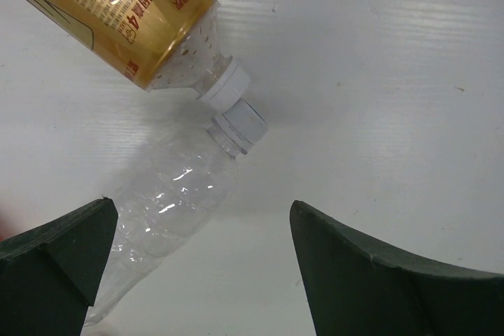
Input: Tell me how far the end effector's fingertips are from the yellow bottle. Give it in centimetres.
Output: 8.4 centimeters
